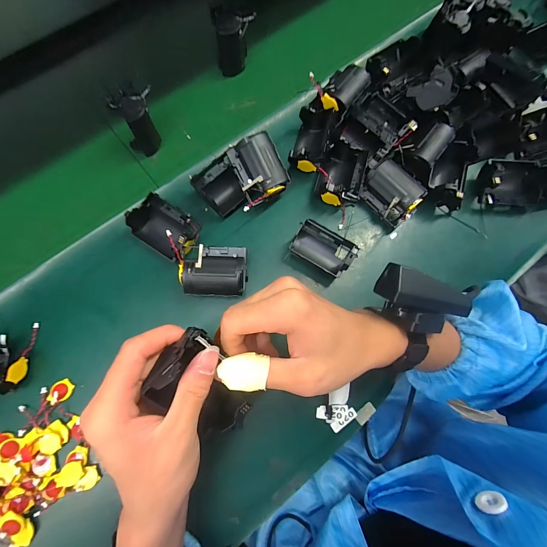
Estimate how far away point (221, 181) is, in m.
0.325
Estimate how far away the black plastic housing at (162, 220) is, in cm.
32.0
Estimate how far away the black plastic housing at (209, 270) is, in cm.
31.0
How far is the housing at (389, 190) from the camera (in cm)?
34.1
